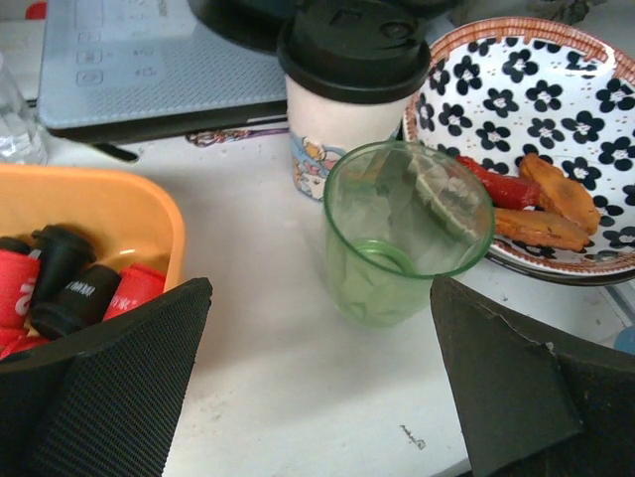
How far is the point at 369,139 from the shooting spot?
238mm

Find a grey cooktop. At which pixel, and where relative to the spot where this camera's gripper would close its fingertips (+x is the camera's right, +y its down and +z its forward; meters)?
(149, 60), offset (-0.125, -0.156, 0.146)

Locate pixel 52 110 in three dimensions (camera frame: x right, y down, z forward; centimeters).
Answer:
(-17.8, -8.6, 25.6)

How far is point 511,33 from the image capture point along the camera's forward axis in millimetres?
299

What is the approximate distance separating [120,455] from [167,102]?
243 mm

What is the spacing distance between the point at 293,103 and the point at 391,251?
0.383ft

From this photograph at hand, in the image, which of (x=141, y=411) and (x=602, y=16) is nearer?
(x=141, y=411)

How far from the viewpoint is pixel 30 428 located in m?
0.061

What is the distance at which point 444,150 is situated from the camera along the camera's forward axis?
0.283 metres

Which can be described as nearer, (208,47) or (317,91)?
(317,91)

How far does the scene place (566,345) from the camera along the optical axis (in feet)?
0.266

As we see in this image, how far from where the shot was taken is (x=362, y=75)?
199 millimetres

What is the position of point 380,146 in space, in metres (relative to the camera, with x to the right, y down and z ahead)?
(0.032, -0.050, 0.208)

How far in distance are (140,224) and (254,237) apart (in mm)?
74

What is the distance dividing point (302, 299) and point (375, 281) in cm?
8.8

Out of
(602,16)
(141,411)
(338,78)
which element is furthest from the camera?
(602,16)

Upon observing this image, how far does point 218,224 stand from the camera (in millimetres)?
280

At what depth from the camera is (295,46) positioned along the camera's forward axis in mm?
210
